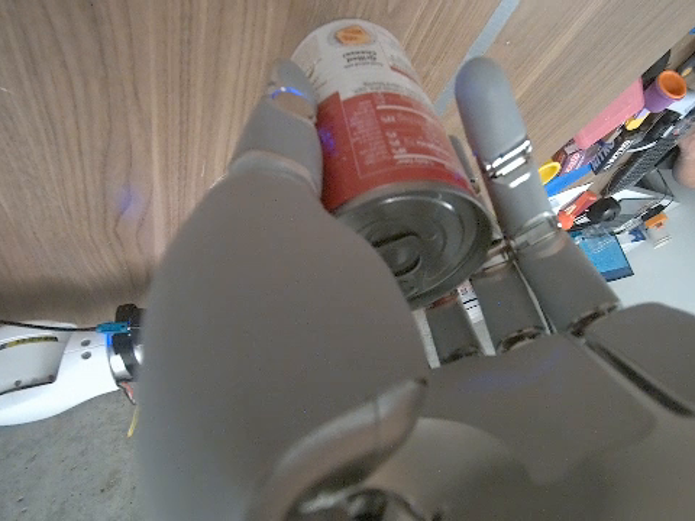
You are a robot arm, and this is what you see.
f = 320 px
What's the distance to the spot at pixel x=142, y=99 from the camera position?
The depth is 26.1 cm.

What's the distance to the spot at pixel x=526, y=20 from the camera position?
The depth is 28.6 cm.

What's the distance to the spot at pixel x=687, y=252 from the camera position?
The depth is 149.6 cm.

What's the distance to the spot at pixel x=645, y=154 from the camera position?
The depth is 79.6 cm.

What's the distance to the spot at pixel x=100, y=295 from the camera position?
The depth is 45.8 cm.

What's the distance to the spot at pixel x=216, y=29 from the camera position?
The depth is 23.5 cm.

